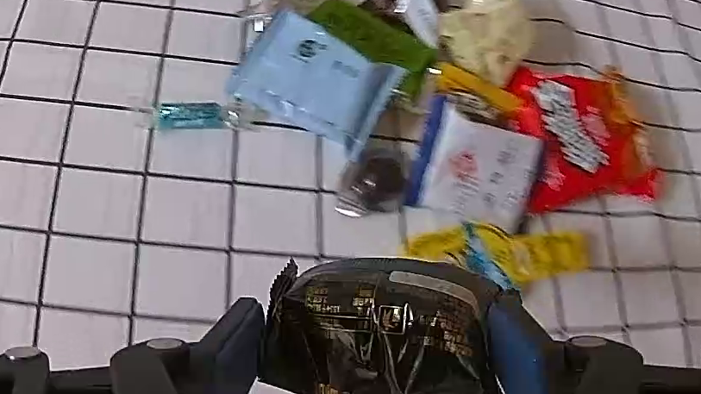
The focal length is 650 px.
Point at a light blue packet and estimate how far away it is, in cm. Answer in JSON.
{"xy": [303, 76], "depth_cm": 35.5}
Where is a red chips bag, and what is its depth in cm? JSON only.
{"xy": [586, 122], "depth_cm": 38.8}
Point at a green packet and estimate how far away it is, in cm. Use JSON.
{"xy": [347, 21], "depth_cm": 38.5}
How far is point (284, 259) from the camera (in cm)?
32.5
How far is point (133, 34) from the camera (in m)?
0.359
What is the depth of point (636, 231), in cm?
40.0
